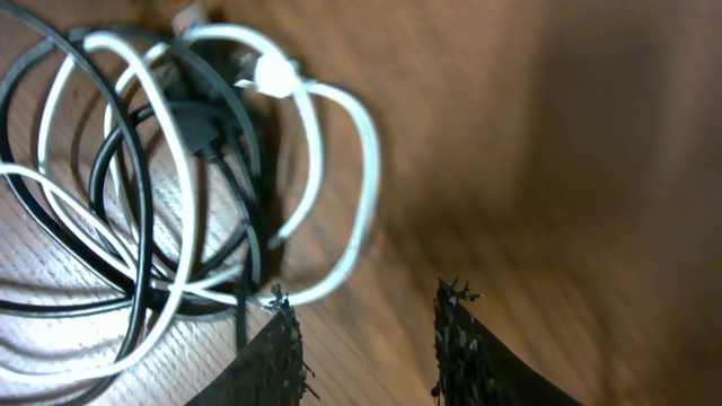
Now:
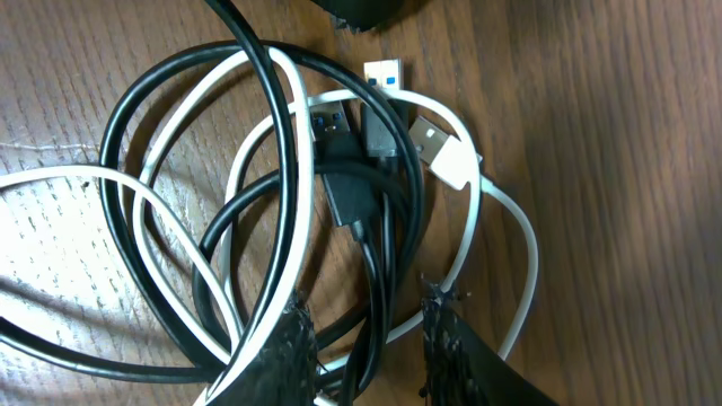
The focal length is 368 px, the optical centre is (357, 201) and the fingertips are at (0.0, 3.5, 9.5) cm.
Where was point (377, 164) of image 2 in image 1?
[207, 98]
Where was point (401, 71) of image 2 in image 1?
[202, 12]
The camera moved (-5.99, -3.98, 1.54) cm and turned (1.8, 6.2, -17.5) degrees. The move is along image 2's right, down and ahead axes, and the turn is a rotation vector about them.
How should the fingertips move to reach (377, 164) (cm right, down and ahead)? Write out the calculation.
In image 1: (207, 98)
Lens distortion: small
Corrected for the turn = (207, 98) rotated by (-1.8, -6.2, 17.5) degrees = (199, 58)
Disparity in x = 199 - 377 = -178 px
Pixels from centre = 199 - 357 = -158 px
Depth = (focal length × move right - pixels from centre × move ahead) / disparity = (368 × (-5.99) - (-158) × 1.54) / (-178) = (-2204.32 - (-243.32)) / (-178) = -1961 / (-178) = 11.0 cm
Right of the camera = (x - centre x) × depth / focal length = (377 - 357) × 11.0 / 368 = 0.6 cm
Down from the camera = (y - centre y) × depth / focal length = (164 - 201) × 11.0 / 368 = -1.1 cm
From the fingertips = (right, down, depth) - fingertips = (0.6, -1.1, 11.0) - (0.0, 3.5, 9.5) = (0.6, -4.6, 1.5) cm
Between the fingers? no
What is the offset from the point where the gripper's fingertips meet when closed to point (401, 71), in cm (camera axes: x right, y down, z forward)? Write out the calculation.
In image 1: (202, 12)
Lens distortion: small
Corrected for the turn = (202, 12) rotated by (-1.8, -6.2, 17.5) degrees = (222, -26)
Disparity in x = 222 - 401 = -179 px
Pixels from centre = 222 - 357 = -135 px
Depth = (focal length × move right - pixels from centre × move ahead) / disparity = (368 × (-5.99) - (-135) × 1.54) / (-179) = (-2204.32 - (-207.9)) / (-179) = -1996.42 / (-179) = 11.2 cm
Right of the camera = (x - centre x) × depth / focal length = (401 - 357) × 11.2 / 368 = 1.3 cm
Down from the camera = (y - centre y) × depth / focal length = (71 - 201) × 11.2 / 368 = -4.0 cm
From the fingertips = (right, down, depth) - fingertips = (1.3, -4.0, 11.2) - (0.0, 3.5, 9.5) = (1.3, -7.5, 1.7) cm
Between the fingers? no
